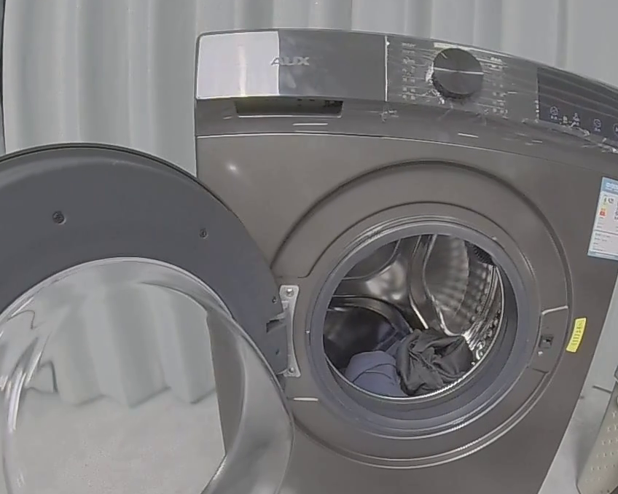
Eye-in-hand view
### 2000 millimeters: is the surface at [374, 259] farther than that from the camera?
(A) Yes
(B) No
B

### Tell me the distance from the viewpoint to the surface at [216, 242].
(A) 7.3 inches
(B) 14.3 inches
B

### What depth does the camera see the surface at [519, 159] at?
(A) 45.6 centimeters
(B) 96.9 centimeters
A

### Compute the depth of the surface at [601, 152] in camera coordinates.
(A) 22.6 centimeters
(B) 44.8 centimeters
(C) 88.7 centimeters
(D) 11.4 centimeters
B

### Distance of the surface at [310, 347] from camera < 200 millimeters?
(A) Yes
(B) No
B

